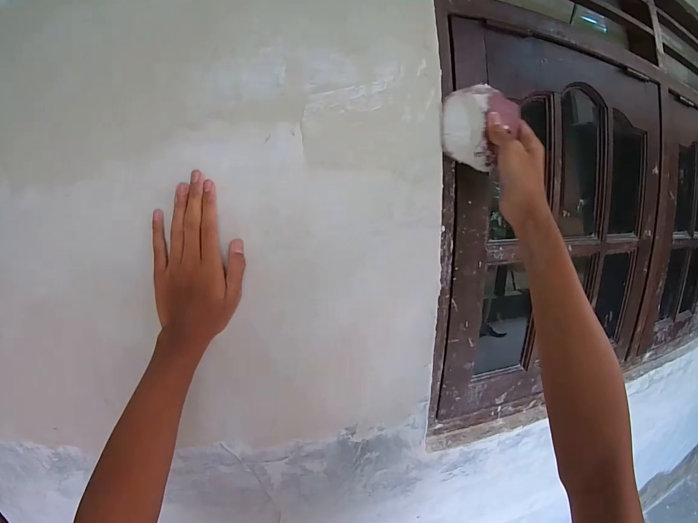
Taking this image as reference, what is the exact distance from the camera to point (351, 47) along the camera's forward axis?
0.356 m

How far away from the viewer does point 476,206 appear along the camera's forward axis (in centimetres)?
48.3

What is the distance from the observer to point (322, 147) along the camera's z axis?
0.383 metres

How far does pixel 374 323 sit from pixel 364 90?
0.272 metres

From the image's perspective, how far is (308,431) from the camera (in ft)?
1.577

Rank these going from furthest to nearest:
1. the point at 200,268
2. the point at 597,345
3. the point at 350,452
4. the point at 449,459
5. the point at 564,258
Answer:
1. the point at 449,459
2. the point at 350,452
3. the point at 200,268
4. the point at 564,258
5. the point at 597,345

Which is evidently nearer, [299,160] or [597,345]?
[597,345]

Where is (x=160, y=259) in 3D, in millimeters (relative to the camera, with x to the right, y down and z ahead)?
(-198, -4, 363)

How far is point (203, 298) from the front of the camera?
360 mm

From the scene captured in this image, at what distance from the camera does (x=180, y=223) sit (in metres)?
0.355

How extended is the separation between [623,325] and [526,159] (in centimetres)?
54.2

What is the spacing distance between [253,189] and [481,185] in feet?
0.965

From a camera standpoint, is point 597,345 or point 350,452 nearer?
point 597,345

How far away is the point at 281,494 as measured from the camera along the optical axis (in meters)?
0.510

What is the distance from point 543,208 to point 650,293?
568 millimetres

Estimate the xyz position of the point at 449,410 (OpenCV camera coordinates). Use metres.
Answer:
(0.167, 0.242, 0.569)

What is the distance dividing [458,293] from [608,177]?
0.352m

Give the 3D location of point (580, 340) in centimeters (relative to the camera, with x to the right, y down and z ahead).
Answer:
(20.4, 6.5, 28.0)

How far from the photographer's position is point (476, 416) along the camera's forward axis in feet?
1.941

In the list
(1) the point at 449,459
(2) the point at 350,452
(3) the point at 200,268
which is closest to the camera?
(3) the point at 200,268

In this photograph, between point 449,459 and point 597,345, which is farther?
point 449,459

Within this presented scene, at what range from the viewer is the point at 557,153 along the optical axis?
49.1 cm

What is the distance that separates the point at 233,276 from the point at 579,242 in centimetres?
53.9
